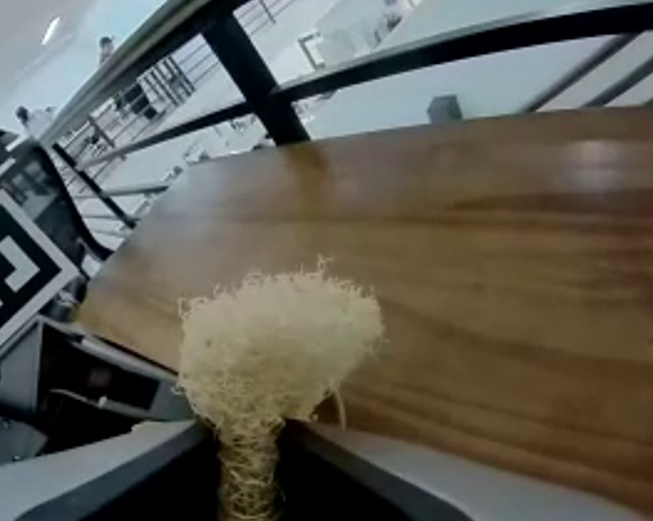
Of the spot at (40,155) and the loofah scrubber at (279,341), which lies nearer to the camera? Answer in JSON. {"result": "loofah scrubber at (279,341)"}
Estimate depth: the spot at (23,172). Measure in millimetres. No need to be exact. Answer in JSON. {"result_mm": 833}
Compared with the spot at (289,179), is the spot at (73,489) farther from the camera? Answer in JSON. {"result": false}
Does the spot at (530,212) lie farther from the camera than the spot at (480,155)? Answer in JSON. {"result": false}
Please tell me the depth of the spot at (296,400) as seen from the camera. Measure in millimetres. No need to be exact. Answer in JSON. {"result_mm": 102}
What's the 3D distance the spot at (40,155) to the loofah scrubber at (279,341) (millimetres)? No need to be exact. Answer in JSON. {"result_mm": 1230}
